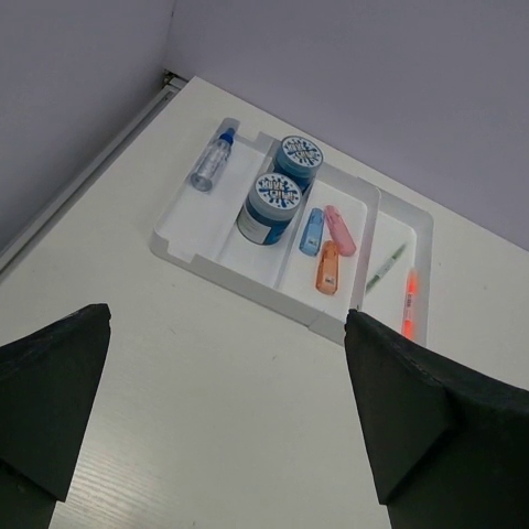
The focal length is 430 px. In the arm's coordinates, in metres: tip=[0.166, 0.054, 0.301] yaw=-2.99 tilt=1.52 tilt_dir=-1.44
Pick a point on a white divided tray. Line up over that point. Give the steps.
White divided tray: at (196, 236)
Where the gripper would land: (126, 476)
Gap right in the picture ≈ 0.041 m
Gap up in the picture ≈ 0.277 m
Picture right, in the arm's axes = (cos(yaw), sin(yaw)) = (cos(-2.99), sin(-2.99)) = (-0.989, -0.151)
Picture up, in the arm's axes = (-sin(yaw), cos(yaw)) = (0.151, -0.989)
Move = gap right * picture right + gap up * picture up = 0.041 * (-0.989, -0.151) + 0.277 * (0.151, -0.989) = (0.001, -0.280) m
New position = tip + move = (0.166, 0.054) + (0.001, -0.280) = (0.167, -0.226) m
Length of the move = sqrt(0.001^2 + (-0.280)^2) = 0.280 m
Already lined up (within 0.02 m)? 0.280 >= 0.02, so no
